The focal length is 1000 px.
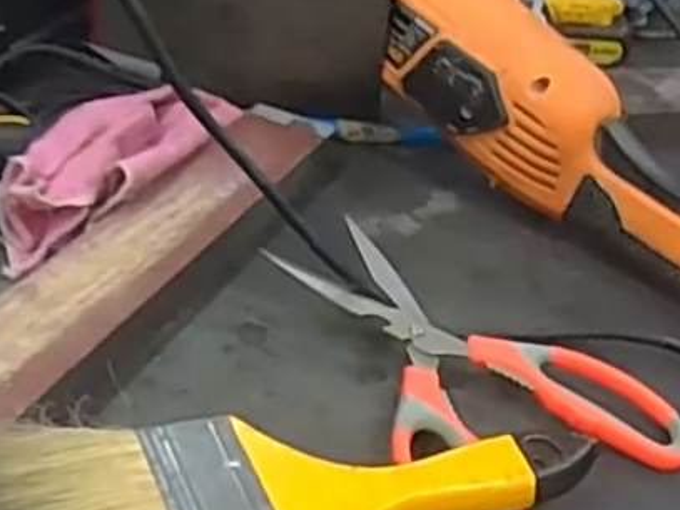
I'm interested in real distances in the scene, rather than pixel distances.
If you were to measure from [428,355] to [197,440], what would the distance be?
12.7 cm

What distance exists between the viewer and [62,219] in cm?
47.5

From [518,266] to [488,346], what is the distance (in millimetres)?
113

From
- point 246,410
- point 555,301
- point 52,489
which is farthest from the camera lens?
point 555,301

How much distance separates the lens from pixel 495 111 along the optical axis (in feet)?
1.756

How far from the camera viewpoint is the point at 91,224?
47.3 centimetres

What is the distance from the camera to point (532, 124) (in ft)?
1.730

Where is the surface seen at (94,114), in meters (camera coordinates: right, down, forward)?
(-0.130, -0.074, 0.527)

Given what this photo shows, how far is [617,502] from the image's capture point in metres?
0.397

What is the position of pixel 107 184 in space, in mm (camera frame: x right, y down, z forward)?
(-113, -34, 486)

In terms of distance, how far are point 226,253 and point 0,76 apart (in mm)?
205

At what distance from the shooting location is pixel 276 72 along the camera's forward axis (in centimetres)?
59.5

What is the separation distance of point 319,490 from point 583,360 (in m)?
0.163

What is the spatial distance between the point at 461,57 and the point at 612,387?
0.198m

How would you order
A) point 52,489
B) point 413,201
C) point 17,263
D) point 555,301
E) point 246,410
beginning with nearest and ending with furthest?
point 52,489 < point 246,410 < point 17,263 < point 555,301 < point 413,201

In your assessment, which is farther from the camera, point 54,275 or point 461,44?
point 461,44

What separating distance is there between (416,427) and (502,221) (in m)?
0.211

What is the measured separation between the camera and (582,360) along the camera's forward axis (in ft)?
1.454

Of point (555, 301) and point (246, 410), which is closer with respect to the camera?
point (246, 410)

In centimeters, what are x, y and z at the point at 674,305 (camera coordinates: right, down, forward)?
(17.4, 2.6, 52.3)

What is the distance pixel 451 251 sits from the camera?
547mm

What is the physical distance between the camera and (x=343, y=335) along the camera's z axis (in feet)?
1.542

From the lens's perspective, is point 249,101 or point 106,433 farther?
point 249,101
